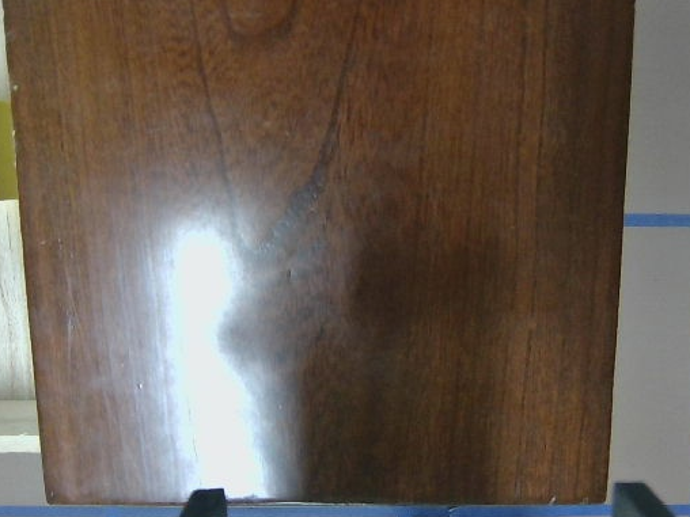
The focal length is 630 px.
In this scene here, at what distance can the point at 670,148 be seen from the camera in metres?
0.47

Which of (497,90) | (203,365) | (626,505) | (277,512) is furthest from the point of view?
(277,512)

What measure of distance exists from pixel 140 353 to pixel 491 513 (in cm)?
35.1

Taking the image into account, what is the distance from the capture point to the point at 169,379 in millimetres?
283

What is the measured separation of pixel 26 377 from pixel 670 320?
1.500 feet

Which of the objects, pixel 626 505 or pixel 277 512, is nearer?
pixel 626 505

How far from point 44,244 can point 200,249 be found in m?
0.07

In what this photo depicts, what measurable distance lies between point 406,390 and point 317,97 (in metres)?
0.13

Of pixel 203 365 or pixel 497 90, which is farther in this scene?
pixel 203 365

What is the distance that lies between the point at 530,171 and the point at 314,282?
0.341ft

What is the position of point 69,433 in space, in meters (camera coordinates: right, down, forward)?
(-0.125, 0.080, 0.288)

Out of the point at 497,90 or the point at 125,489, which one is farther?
the point at 125,489

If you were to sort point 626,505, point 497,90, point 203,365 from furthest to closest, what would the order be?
point 203,365 > point 497,90 > point 626,505

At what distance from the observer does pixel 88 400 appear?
286mm

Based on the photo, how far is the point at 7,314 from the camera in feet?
1.23

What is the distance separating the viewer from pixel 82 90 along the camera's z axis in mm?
268

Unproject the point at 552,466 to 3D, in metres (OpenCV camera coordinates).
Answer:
(0.095, 0.095, 0.282)

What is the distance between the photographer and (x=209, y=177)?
271mm

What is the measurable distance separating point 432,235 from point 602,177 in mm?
76

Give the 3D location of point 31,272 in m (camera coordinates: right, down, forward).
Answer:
(-0.136, 0.006, 0.279)

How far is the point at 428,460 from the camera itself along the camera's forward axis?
0.28 metres

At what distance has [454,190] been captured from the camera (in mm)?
268

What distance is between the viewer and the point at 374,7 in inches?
10.23
